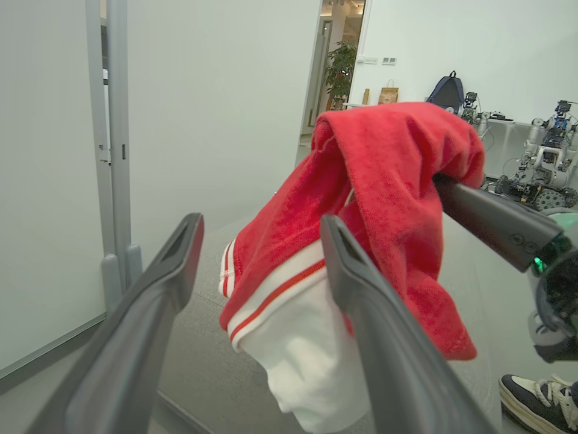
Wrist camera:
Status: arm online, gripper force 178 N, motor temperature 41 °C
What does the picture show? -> A red and white piece of fabric hangs from a dark robot gripper in a bright room, with another gripper's two fingers in the foreground.
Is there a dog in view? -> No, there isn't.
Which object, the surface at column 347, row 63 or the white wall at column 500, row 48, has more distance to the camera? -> The surface at column 347, row 63
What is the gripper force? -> 178 N
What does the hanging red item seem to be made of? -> It seems to be made of soft, fuzzy fabric.
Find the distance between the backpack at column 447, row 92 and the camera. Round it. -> About 342 cm
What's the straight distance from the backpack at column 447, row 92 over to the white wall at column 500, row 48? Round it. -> About 58 cm
